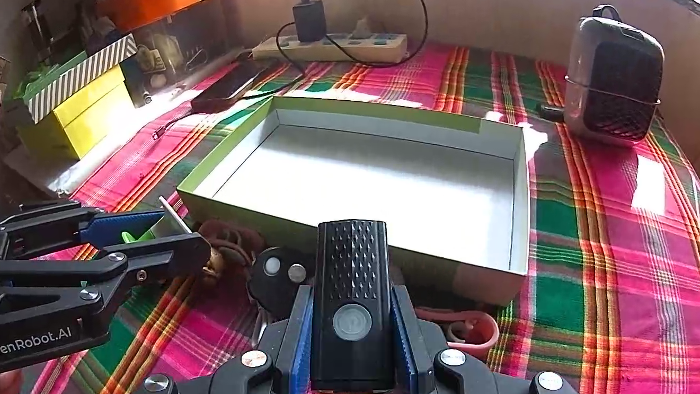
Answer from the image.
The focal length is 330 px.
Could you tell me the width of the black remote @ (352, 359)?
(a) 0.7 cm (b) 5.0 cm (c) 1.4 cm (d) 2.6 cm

d

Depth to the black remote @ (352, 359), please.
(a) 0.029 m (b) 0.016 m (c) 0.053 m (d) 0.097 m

d

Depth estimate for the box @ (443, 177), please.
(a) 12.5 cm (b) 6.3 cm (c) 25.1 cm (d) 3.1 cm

c

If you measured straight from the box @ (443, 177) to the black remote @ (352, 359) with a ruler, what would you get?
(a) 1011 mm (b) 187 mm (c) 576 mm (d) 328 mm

b

